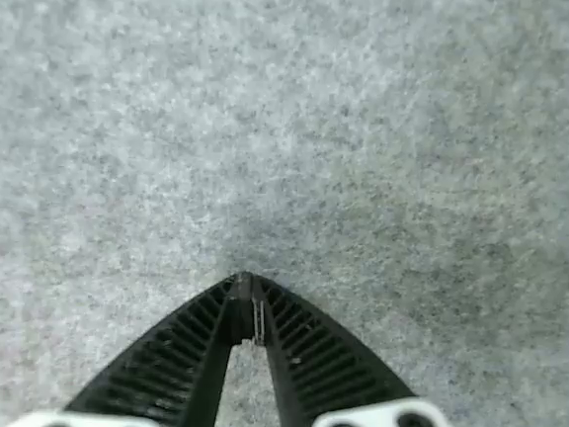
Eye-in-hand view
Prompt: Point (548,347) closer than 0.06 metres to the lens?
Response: no

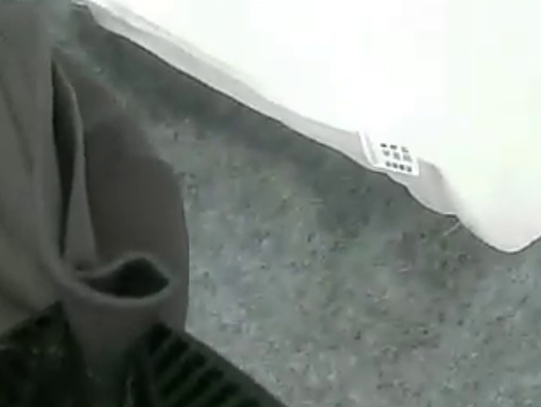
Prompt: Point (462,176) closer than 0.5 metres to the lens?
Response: yes

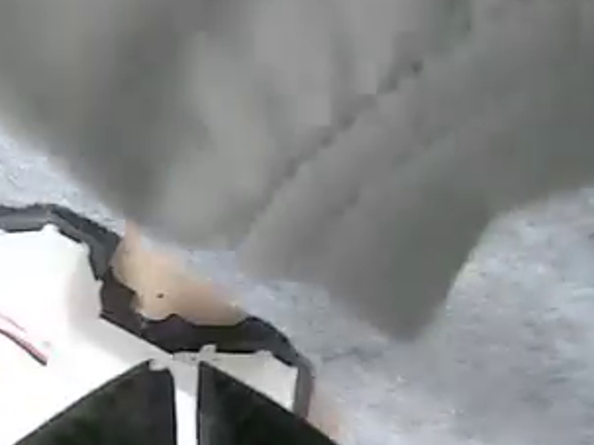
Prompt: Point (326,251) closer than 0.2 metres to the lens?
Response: yes

